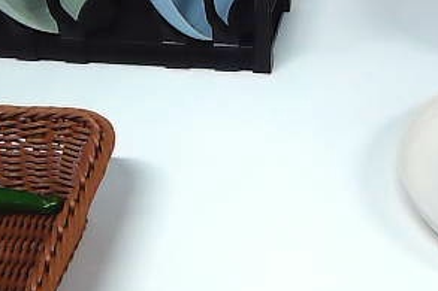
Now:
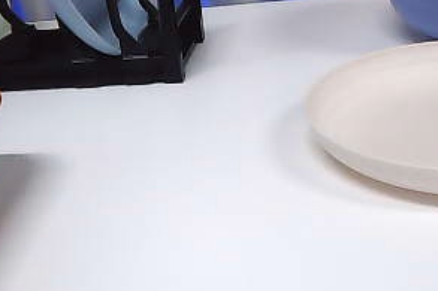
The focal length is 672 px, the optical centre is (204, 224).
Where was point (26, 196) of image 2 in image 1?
[129, 215]
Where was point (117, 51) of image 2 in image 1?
[208, 38]
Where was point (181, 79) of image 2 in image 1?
[269, 69]
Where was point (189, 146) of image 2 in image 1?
[279, 168]
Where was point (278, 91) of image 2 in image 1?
[366, 100]
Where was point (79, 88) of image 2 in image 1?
[167, 67]
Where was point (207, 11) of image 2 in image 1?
out of view
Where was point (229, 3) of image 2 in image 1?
out of view
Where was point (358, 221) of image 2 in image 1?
out of view
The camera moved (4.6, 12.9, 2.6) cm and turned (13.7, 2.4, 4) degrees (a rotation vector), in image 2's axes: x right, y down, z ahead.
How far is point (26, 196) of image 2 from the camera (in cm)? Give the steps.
In image 1: (129, 215)
Lens distortion: small
With the camera's turn undone = (129, 215) rotated by (-13.7, -2.4, -4) degrees = (103, 385)
Parallax in y = 385 - 196 = 189 px
Pixels from centre = 385 - 224 = 161 px
Depth = (focal length · move down - pixels from centre · move ahead) / parallax = (672 · 12.9 - 161 · 2.6) / 189 = (8668.8 - 418.6) / 189 = 8250.2 / 189 = 43.7 cm
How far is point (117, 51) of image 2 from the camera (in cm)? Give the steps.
In image 1: (208, 38)
Lens distortion: small
With the camera's turn undone = (208, 38) rotated by (-13.7, -2.4, -4) degrees = (173, 204)
Parallax in y = 204 - 51 = 153 px
Pixels from centre = 204 - 224 = -20 px
Depth = (focal length · move down - pixels from centre · move ahead) / parallax = (672 · 12.9 - (-20) · 2.6) / 153 = (8668.8 - (-52)) / 153 = 8720.8 / 153 = 57.0 cm
